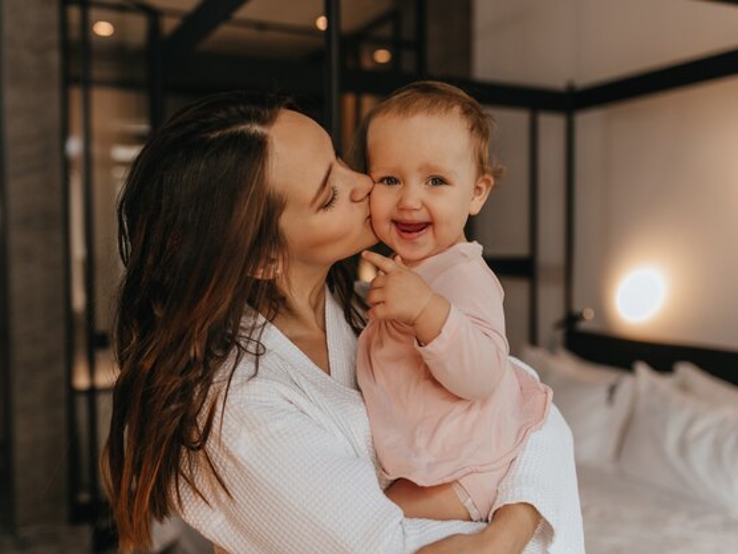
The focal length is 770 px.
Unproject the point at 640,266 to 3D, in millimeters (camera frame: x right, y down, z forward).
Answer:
(1179, -46, 3338)

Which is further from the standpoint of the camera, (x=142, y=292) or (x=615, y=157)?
(x=615, y=157)

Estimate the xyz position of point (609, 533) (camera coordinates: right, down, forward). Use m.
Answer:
(0.70, 0.75, 2.25)

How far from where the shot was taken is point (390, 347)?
1087 mm

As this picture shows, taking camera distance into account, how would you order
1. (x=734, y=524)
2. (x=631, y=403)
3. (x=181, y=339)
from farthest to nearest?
(x=631, y=403)
(x=734, y=524)
(x=181, y=339)

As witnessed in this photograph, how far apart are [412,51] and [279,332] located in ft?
11.9

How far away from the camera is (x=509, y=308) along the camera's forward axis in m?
4.02

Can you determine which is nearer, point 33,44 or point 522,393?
point 522,393

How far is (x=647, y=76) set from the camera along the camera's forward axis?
10.0 ft

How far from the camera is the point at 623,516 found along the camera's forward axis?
2379 mm

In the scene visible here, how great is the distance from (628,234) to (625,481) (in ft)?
3.79

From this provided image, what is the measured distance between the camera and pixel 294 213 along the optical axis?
1.06m

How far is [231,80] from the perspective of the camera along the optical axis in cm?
273

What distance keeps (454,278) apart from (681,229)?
2.41 metres

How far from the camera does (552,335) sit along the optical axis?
12.5 ft

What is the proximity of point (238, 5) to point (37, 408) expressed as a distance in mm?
2713

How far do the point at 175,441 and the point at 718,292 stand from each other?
2.59 meters

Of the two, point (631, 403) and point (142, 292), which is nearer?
point (142, 292)

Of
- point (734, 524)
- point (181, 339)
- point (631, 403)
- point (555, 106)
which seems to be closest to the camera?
point (181, 339)

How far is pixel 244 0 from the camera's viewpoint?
203cm

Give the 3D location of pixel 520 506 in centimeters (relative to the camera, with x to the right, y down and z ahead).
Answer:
(20, 30, 100)

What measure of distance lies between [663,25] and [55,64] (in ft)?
9.59

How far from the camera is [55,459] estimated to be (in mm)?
4027
